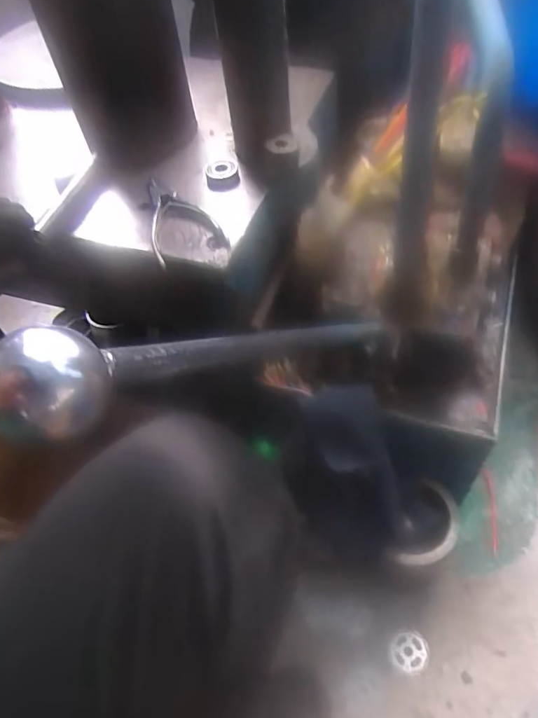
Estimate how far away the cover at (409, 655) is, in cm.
66.1
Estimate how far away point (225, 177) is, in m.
0.53
